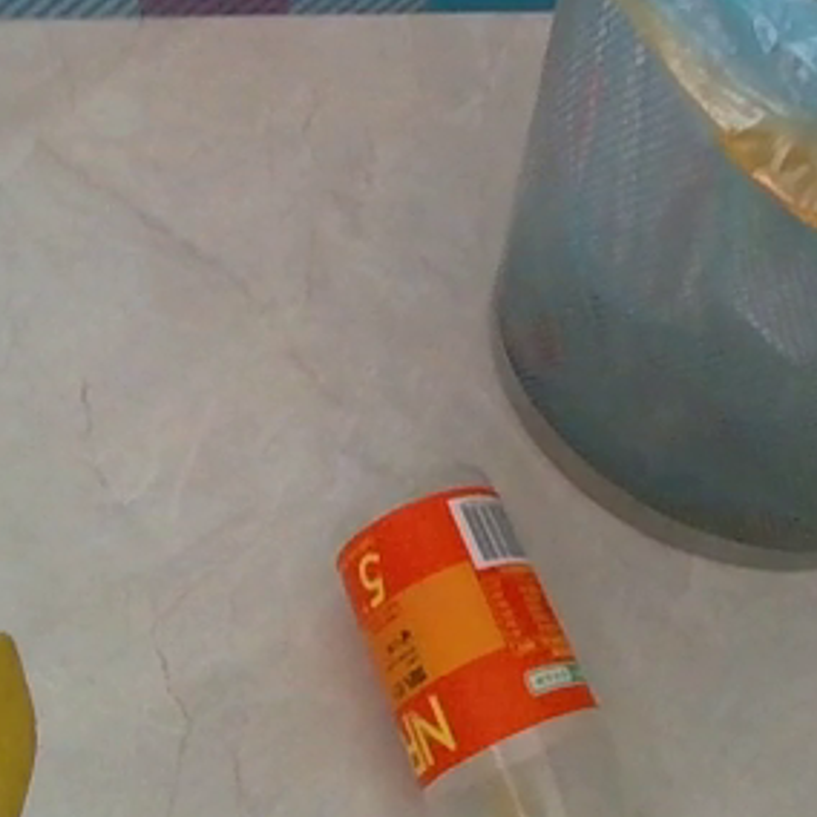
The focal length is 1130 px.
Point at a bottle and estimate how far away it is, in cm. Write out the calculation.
Location: (490, 700)
Opposite edges: (416, 771), (593, 701)
Apparent span = √((593 − 416)² + (771 − 701)²) = 190 px
Actual span ≈ 5.4 cm
Depth = focal length × actual span / apparent span = 1130 × 5.4 / 190 = 32.1 cm
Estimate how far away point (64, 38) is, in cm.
56.0
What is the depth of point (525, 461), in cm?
44.5
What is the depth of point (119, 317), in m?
0.453
